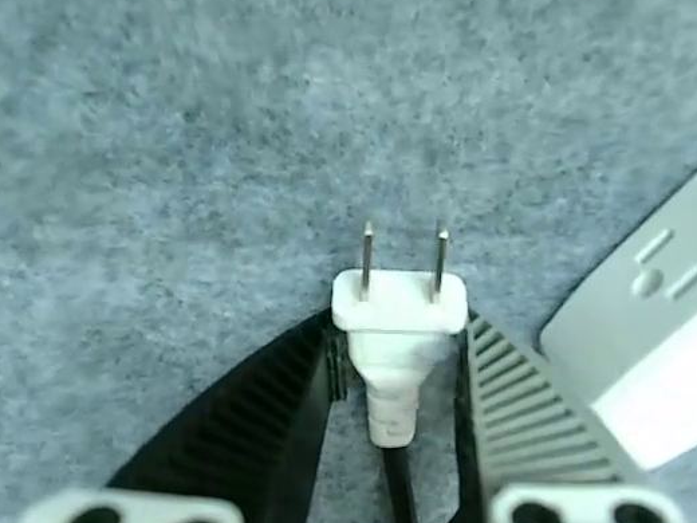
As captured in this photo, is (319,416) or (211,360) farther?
(211,360)

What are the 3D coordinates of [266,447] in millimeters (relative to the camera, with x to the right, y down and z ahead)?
(-12, 28, 95)

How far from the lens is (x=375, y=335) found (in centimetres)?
12.4

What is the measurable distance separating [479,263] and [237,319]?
0.207 feet

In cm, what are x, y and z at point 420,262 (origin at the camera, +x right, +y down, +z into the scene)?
(1.8, 0.0, 14.8)

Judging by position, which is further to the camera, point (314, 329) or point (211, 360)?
point (211, 360)

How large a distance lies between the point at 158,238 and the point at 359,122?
0.056 meters

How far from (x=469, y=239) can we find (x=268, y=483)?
79 millimetres

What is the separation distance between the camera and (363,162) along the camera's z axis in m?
0.136

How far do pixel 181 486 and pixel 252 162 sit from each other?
0.073m

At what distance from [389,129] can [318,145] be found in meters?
0.016

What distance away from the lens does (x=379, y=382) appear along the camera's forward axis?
0.129m

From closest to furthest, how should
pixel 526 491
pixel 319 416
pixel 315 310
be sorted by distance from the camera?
1. pixel 526 491
2. pixel 319 416
3. pixel 315 310

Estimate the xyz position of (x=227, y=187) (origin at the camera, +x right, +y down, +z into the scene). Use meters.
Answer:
(-0.028, -0.017, 0.140)

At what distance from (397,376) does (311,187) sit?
0.047 m

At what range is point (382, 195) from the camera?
5.51 inches

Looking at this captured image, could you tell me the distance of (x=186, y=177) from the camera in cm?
13.9

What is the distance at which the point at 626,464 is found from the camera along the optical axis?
85 millimetres

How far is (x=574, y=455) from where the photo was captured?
87 millimetres

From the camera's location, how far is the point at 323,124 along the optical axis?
132 millimetres

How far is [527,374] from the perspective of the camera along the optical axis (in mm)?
104

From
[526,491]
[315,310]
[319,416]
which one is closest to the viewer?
[526,491]
